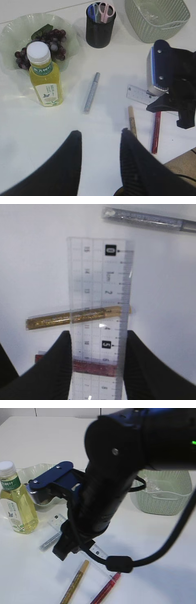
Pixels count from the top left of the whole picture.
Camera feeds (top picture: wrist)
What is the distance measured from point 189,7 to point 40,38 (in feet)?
1.81

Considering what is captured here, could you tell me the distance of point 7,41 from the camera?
0.54m

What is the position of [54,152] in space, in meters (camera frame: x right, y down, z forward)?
(-0.104, 0.128, 0.484)

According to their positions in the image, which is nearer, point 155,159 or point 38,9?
point 155,159

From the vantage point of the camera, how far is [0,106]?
517 mm

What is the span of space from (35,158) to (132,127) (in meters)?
0.25

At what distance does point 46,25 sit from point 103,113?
1.011ft

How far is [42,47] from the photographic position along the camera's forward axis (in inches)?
14.21

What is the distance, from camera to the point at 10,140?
48.5cm

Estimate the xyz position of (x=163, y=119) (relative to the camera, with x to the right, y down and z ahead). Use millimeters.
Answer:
(175, 58, 543)

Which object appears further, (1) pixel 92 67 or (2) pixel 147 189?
(1) pixel 92 67

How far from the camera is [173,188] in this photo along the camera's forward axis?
6.6 centimetres

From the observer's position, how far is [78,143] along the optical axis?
10.2cm

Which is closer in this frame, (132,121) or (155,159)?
(155,159)

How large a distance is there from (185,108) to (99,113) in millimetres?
260

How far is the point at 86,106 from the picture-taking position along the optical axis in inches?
20.93

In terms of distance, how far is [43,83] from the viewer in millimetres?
414

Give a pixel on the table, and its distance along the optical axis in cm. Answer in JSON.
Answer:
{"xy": [3, 122], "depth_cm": 50.2}

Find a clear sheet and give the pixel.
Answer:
[148, 10]
